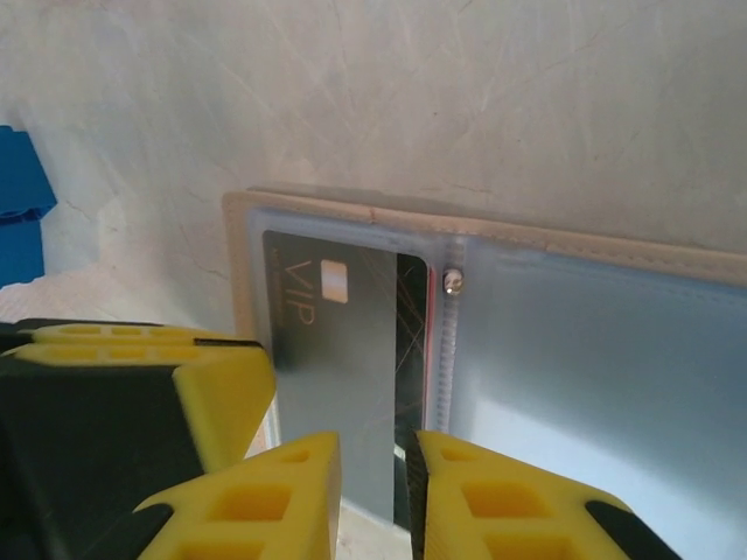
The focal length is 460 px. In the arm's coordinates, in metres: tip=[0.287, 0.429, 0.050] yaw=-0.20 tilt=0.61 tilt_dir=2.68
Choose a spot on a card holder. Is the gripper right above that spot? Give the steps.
Card holder: at (590, 352)
Going straight down, the gripper lands at: (440, 389)
Error right in the image ~ 0.032 m
Error up in the image ~ 0.018 m
Image right, in the arm's axes = (cos(yaw), sin(yaw)) = (cos(-0.20), sin(-0.20)) = (0.980, -0.199)
Image up, in the arm's axes = (-sin(yaw), cos(yaw)) = (0.199, 0.980)
Move = error right * image right + error up * image up = 0.032 * (0.980, -0.199) + 0.018 * (0.199, 0.980) = (0.035, 0.011) m
New position = tip + move = (0.287, 0.429) + (0.035, 0.011) = (0.322, 0.440) m
Length of the move = sqrt(0.035**2 + 0.011**2) = 0.037 m
Lined up (within 0.02 m)? 0.037 >= 0.02, so no
